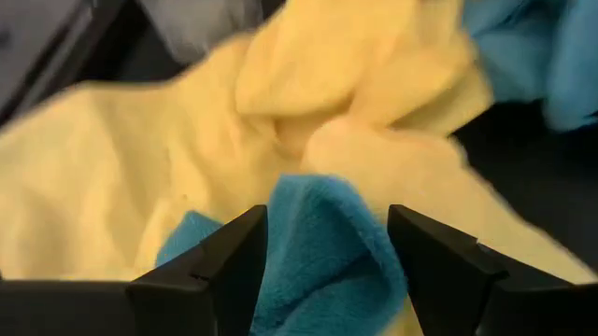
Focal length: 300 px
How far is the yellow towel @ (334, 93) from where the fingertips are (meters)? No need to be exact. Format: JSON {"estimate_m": 0.08}
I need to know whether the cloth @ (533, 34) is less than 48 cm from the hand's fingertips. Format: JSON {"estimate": true}
